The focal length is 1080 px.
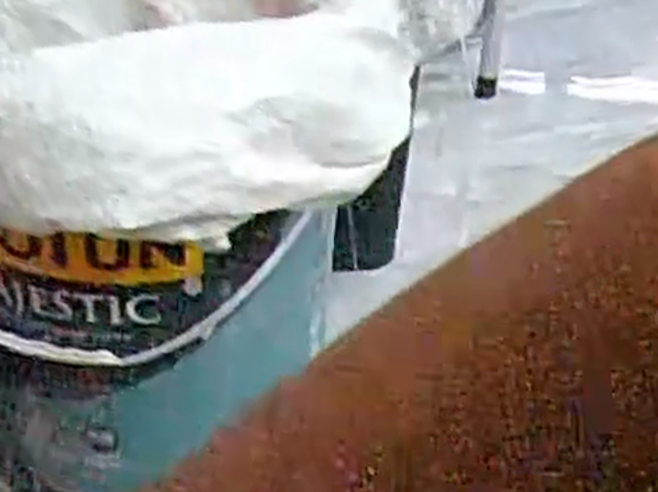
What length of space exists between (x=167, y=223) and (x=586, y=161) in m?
0.815

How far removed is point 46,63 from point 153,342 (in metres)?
0.186

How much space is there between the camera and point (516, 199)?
1.231 meters

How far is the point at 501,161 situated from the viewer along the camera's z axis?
124.5cm

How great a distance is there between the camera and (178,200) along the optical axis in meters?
0.549

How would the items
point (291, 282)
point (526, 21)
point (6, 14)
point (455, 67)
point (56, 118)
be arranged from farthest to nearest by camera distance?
point (526, 21), point (455, 67), point (291, 282), point (6, 14), point (56, 118)

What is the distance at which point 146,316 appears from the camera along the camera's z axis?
25.36 inches

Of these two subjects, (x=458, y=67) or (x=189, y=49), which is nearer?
(x=189, y=49)

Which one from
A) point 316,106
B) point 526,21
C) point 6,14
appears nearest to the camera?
point 316,106

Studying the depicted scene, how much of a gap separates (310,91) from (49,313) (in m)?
0.210

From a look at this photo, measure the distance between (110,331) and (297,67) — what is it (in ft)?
0.649

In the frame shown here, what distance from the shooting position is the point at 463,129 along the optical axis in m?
1.284

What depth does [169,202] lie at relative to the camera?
0.548 metres

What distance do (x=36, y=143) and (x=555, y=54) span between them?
3.642 ft

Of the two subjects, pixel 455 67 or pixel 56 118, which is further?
pixel 455 67

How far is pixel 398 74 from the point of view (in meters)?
0.667

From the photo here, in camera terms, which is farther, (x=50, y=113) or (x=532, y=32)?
(x=532, y=32)

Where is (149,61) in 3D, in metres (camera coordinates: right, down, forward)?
(-0.094, -0.096, 0.560)

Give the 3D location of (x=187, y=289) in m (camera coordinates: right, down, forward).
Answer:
(-0.085, 0.026, 0.643)

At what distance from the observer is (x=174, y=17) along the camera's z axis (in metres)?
0.801

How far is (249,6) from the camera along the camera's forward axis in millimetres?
783

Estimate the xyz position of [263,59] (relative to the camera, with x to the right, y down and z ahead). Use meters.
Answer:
(-0.035, -0.100, 0.575)

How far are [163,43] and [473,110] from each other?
2.559 feet
